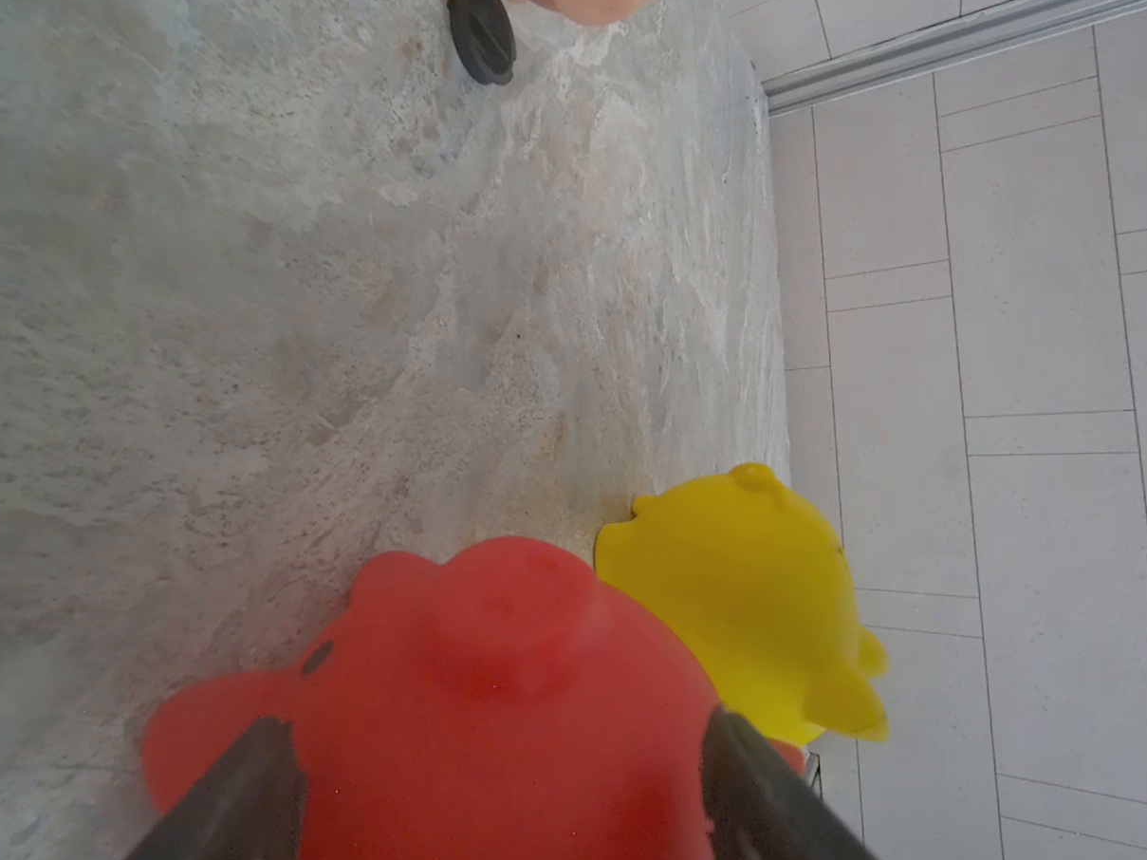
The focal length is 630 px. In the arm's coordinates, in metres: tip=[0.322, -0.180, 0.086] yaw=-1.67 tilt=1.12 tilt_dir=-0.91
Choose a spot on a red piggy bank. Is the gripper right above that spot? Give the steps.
Red piggy bank: pixel (496, 708)
Spot straight below the gripper: (473, 728)
Gap right in the image ~ 0.005 m
Gap up in the image ~ 0.001 m
Image right, in the arm's axes = (cos(yaw), sin(yaw)) = (cos(-1.67), sin(-1.67)) = (-0.099, -0.995)
Image up, in the arm's axes = (-sin(yaw), cos(yaw)) = (0.995, -0.099)
Move = gap right * image right + gap up * image up = 0.005 * (-0.099, -0.995) + 0.001 * (0.995, -0.099) = (0.001, -0.005) m
Target = tip + move = (0.322, -0.180) + (0.001, -0.005) = (0.323, -0.185) m
Length of the move = sqrt(0.001**2 + (-0.005)**2) = 0.005 m
Lined up (within 0.02 m)? 0.005 < 0.02, so yes
